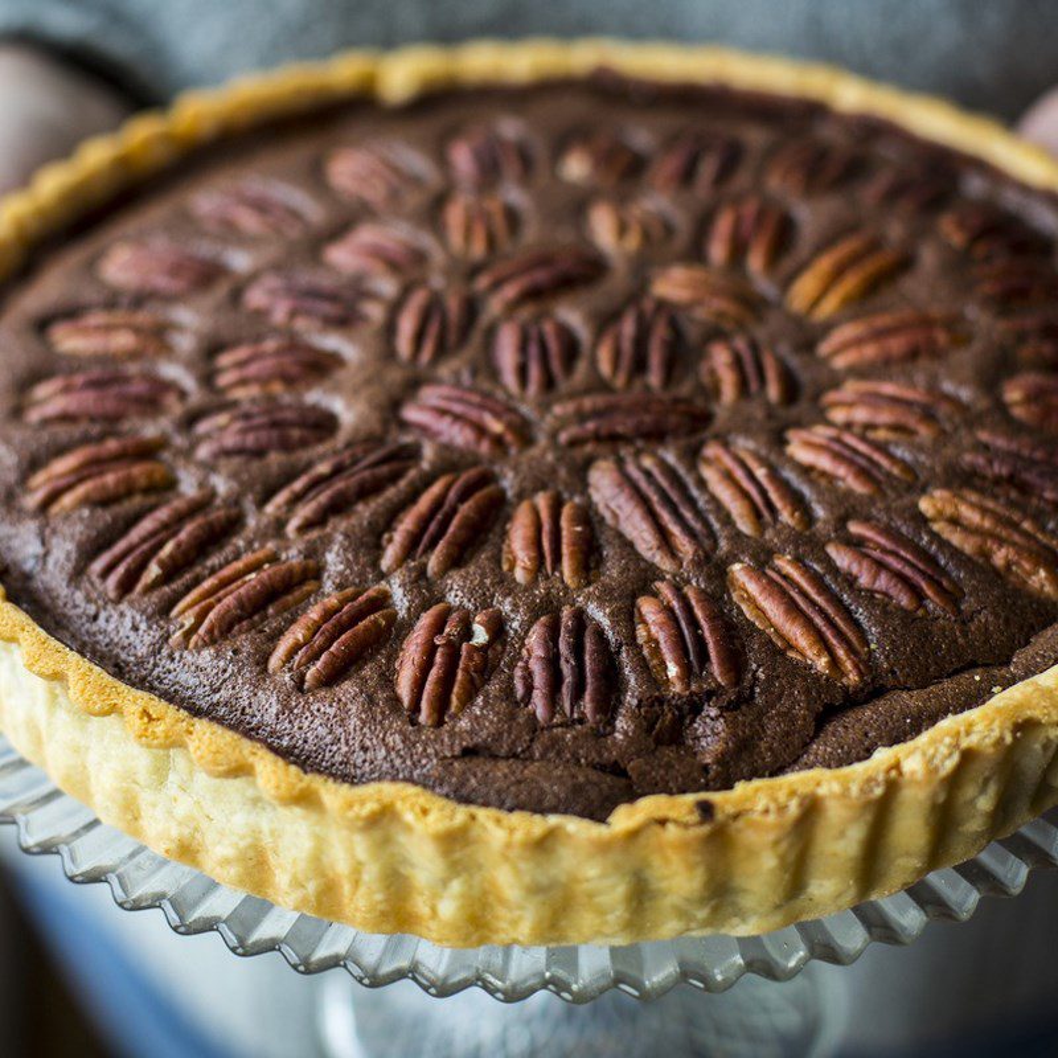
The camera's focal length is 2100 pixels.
Quick question, how long is the pecan half near (99,397)? (in mm)
Answer: 32 mm
what is distance of the pecan half near (99,397) to the camera
(in mm)
Answer: 432 mm
